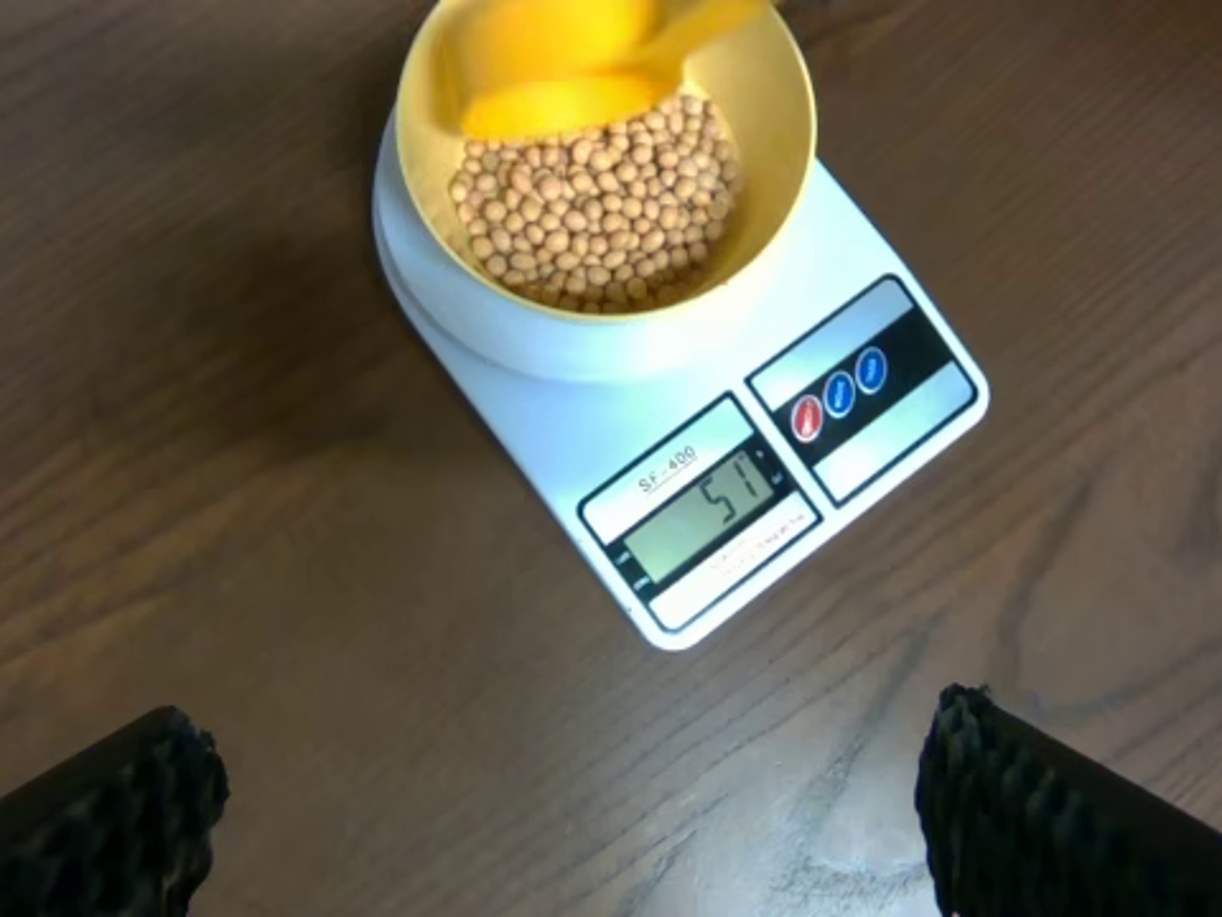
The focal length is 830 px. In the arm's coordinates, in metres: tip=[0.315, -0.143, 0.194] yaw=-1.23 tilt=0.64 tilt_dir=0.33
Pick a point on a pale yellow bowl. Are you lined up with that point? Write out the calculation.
Pale yellow bowl: at (744, 72)
Where the gripper would land if lowered straight down: (562, 658)
Gap right in the image ≈ 0.057 m
Gap up in the image ≈ 0.187 m
Image right, in the arm's axes = (cos(yaw), sin(yaw)) = (cos(-1.23), sin(-1.23)) = (0.334, -0.942)
Image up, in the arm's axes = (-sin(yaw), cos(yaw)) = (0.942, 0.334)
Move = gap right × image right + gap up × image up = 0.057 × (0.334, -0.942) + 0.187 × (0.942, 0.334) = (0.195, 0.009) m
New position = tip + move = (0.315, -0.143) + (0.195, 0.009) = (0.510, -0.134) m
Length of the move = √(0.195² + 0.009²) = 0.195 m
Lined up (within 0.02 m)? 0.195 ≥ 0.02, so no
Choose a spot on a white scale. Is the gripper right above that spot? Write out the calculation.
White scale: at (703, 469)
Where the gripper would land if lowered straight down: (562, 658)
Gap right in the image ≈ 0.047 m
Gap up in the image ≈ 0.065 m
Image right, in the arm's axes = (cos(yaw), sin(yaw)) = (cos(-1.23), sin(-1.23)) = (0.334, -0.942)
Image up, in the arm's axes = (-sin(yaw), cos(yaw)) = (0.942, 0.334)
Move = gap right × image right + gap up × image up = 0.047 × (0.334, -0.942) + 0.065 × (0.942, 0.334) = (0.077, -0.023) m
New position = tip + move = (0.315, -0.143) + (0.077, -0.023) = (0.392, -0.166) m
Length of the move = √(0.077² + (-0.023)²) = 0.080 m
Lined up (within 0.02 m)? 0.080 ≥ 0.02, so no
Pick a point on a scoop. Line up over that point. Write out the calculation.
Scoop: at (561, 64)
Where the gripper would land if lowered straight down: (562, 658)
Gap right in the image ≈ -0.002 m
Gap up in the image ≈ 0.151 m
Image right, in the arm's axes = (cos(yaw), sin(yaw)) = (cos(-1.23), sin(-1.23)) = (0.334, -0.942)
Image up, in the arm's axes = (-sin(yaw), cos(yaw)) = (0.942, 0.334)
Move = gap right × image right + gap up × image up = -0.002 × (0.334, -0.942) + 0.151 × (0.942, 0.334) = (0.142, 0.052) m
New position = tip + move = (0.315, -0.143) + (0.142, 0.052) = (0.457, -0.091) m
Length of the move = √(0.142² + 0.052²) = 0.151 m
Already lined up (within 0.02 m)? 0.151 ≥ 0.02, so no
